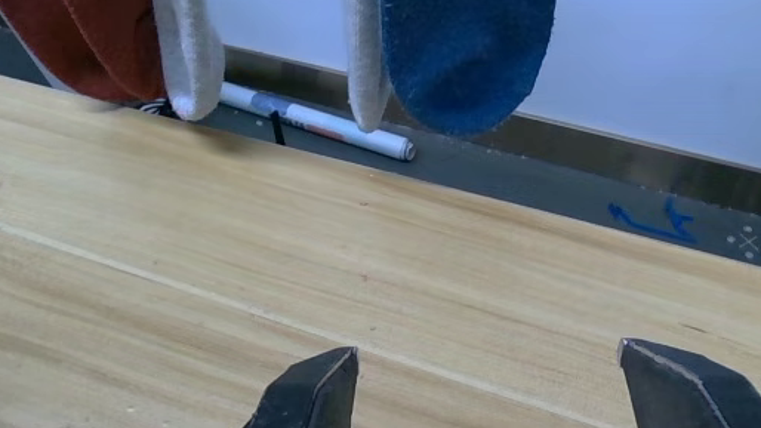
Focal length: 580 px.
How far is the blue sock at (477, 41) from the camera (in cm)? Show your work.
True span ~ 6.9 cm
Endpoints: (382, 41), (548, 41)
Span in the image = 548 - 382 = 166 px
Distance from the camera = focal length * true span / span in the image = 580 * 6.9 / 166 = 24.1 cm
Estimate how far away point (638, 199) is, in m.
1.079
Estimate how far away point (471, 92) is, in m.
0.253
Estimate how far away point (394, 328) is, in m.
0.237
